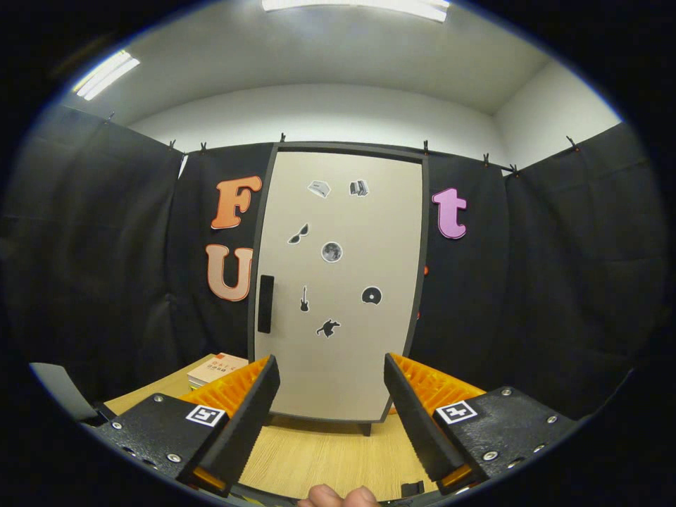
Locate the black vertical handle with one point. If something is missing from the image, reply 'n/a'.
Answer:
x=265, y=303
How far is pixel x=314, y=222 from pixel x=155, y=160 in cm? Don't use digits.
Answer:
one hundred twenty centimetres
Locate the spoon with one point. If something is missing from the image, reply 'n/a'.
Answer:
n/a
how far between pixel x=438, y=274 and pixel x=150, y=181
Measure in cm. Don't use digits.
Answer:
one hundred fifty-four centimetres
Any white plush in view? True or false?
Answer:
false
